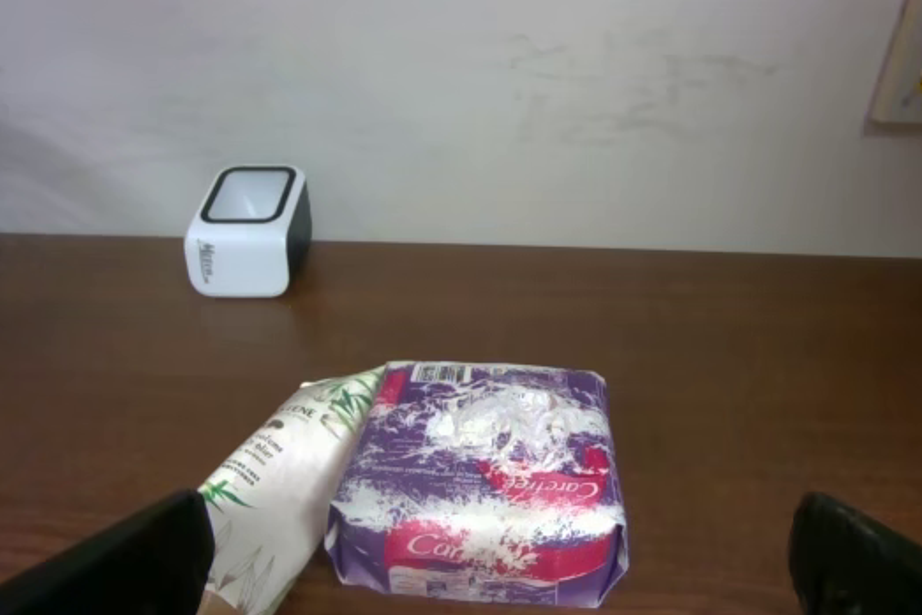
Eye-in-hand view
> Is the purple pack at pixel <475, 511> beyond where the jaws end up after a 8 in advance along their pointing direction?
No
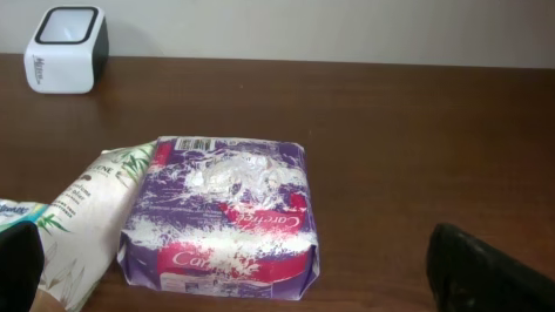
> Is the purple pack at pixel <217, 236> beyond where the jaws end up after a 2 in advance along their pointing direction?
Yes
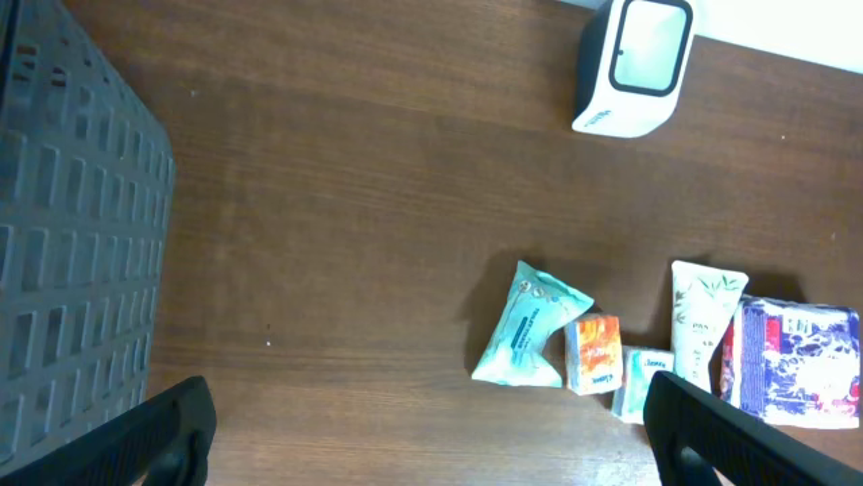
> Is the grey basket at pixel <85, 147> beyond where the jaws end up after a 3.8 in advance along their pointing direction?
Yes
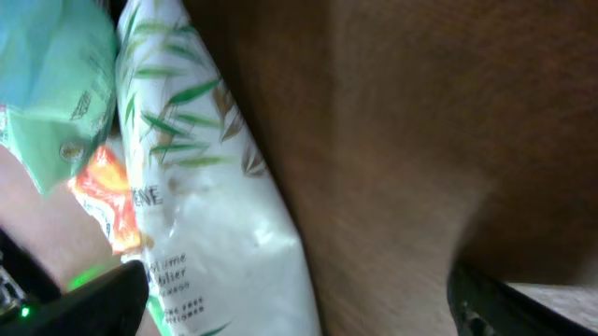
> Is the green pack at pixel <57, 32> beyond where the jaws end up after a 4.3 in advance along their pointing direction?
No
